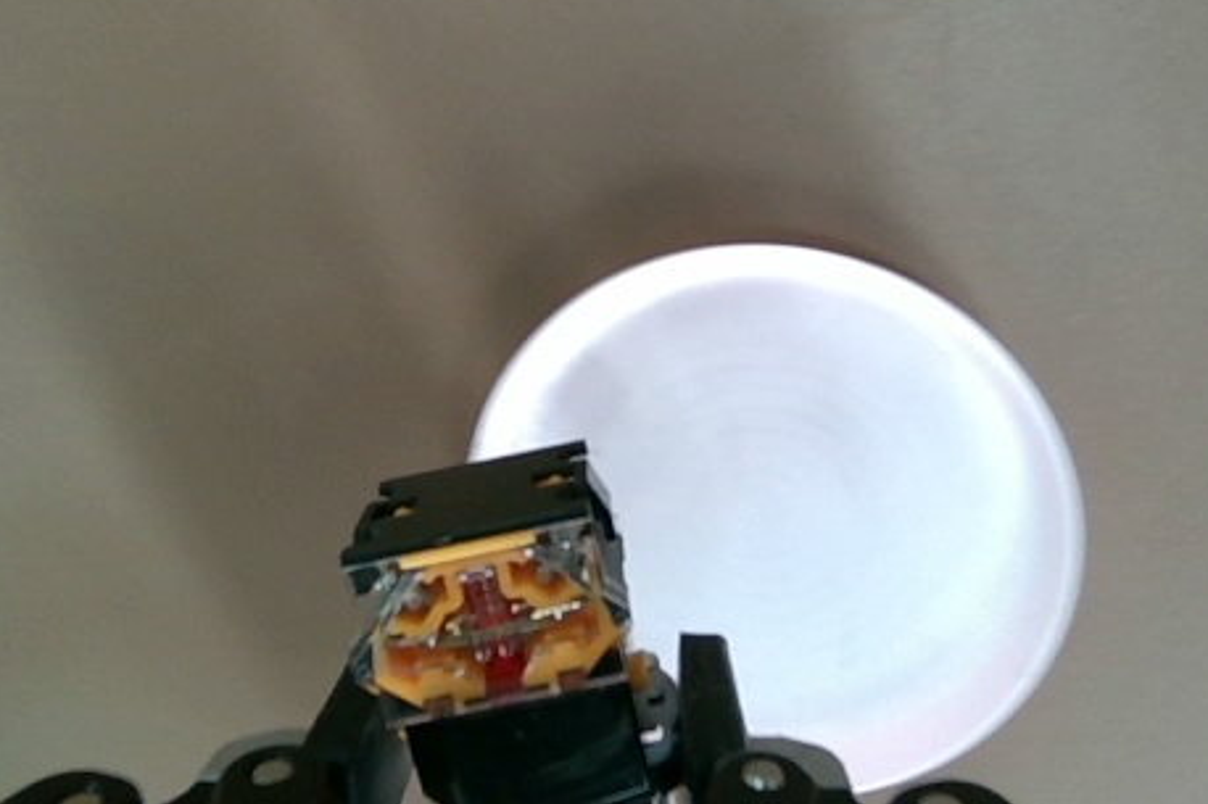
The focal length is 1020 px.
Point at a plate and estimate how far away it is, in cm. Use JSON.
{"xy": [837, 470], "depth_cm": 31.7}
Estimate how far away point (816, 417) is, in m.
0.31
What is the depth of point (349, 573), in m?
0.13
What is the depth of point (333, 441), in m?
0.35
